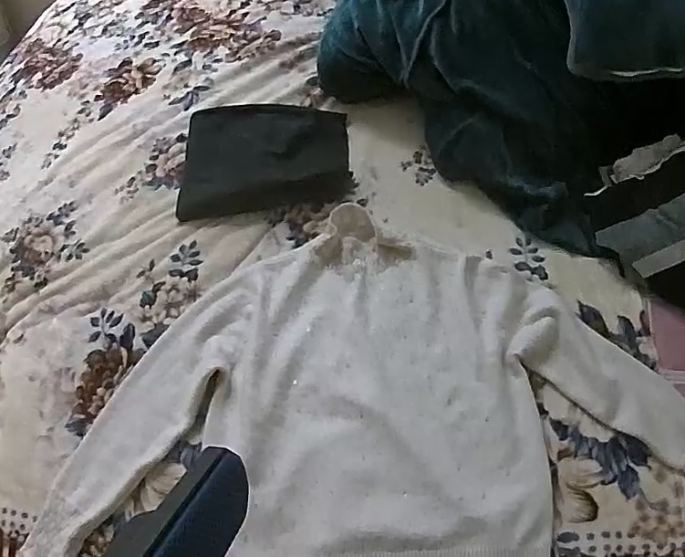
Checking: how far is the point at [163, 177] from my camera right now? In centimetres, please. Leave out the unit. 97.5
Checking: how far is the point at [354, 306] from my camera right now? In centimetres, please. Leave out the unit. 78.7
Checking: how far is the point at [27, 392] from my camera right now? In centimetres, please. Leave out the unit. 75.9
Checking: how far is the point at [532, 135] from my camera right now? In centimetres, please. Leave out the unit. 83.4
